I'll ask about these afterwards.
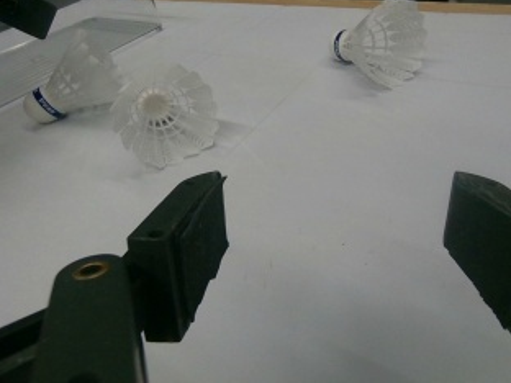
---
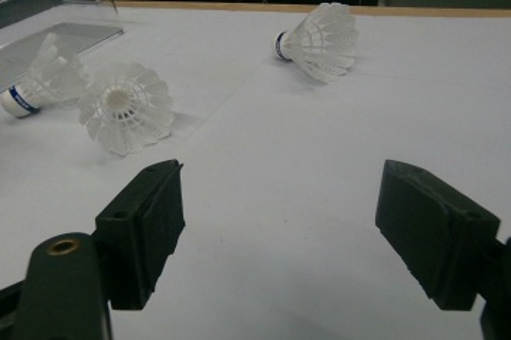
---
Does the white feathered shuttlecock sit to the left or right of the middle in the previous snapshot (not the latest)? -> Right
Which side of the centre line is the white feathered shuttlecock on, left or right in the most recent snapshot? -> Left
